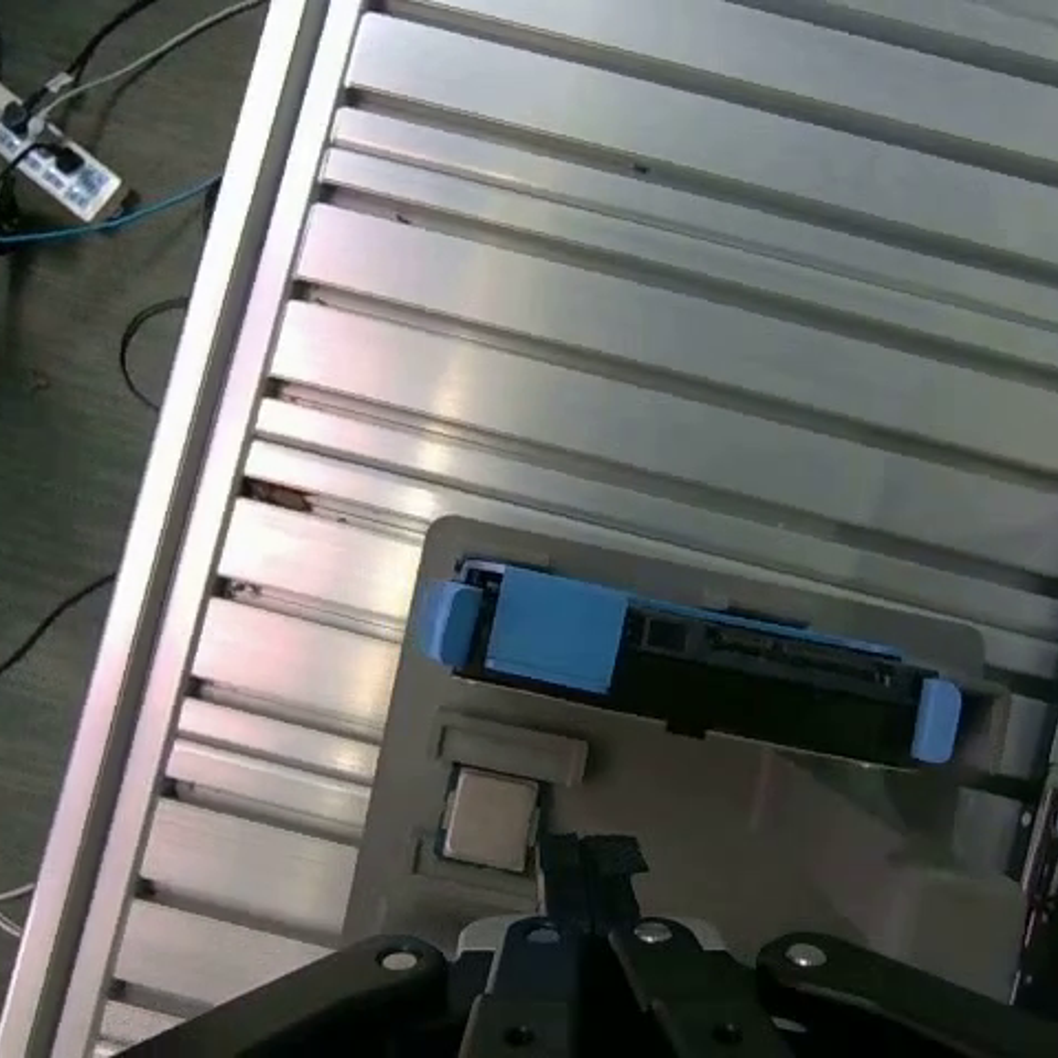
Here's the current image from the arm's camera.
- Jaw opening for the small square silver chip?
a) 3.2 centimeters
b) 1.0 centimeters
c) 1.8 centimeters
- a) 3.2 centimeters
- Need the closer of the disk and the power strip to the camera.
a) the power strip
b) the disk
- b) the disk
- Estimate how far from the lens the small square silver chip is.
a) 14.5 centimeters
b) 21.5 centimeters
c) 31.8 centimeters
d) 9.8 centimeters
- c) 31.8 centimeters
